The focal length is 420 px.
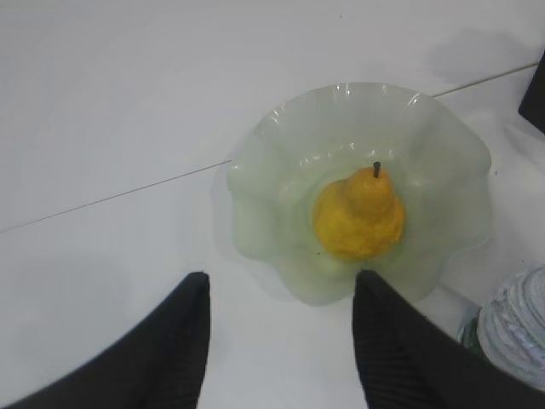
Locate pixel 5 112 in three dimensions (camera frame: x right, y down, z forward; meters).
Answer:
(-0.359, -0.105, 0.567)

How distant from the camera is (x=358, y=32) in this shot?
1.723ft

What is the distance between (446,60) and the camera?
47.5cm

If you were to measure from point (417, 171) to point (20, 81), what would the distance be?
21.68 inches

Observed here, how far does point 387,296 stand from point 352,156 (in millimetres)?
330

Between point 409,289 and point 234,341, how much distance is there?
0.149 metres

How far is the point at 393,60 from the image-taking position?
1.605 feet

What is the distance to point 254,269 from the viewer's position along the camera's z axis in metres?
0.382

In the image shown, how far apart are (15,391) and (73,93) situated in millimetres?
366

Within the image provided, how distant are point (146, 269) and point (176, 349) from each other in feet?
1.100

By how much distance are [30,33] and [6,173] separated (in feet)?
0.922

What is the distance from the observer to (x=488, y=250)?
1.162 feet

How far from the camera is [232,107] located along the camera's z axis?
497 millimetres

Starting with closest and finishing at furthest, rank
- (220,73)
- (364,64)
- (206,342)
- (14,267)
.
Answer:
(206,342), (14,267), (364,64), (220,73)

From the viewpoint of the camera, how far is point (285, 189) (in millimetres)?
412

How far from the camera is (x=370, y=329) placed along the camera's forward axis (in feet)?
0.332

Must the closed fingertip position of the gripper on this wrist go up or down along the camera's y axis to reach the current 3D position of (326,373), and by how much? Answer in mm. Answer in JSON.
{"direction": "down", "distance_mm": 109}

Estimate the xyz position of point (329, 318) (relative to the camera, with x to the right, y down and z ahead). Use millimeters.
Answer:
(47, 105, 347)

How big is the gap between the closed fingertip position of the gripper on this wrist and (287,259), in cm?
22.6

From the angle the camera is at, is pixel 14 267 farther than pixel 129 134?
No

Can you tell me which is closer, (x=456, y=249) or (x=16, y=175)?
(x=456, y=249)

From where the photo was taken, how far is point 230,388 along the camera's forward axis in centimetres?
33.2

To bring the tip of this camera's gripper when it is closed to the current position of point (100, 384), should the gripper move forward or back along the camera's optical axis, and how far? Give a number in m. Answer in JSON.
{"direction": "back", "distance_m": 0.053}

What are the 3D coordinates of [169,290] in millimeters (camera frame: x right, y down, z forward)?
(-95, 92, 386)

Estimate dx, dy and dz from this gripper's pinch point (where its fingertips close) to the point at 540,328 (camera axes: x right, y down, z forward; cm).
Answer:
(12.1, 3.2, 7.4)

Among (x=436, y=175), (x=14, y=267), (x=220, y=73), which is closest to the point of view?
(x=436, y=175)

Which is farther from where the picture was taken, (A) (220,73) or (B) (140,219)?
(A) (220,73)
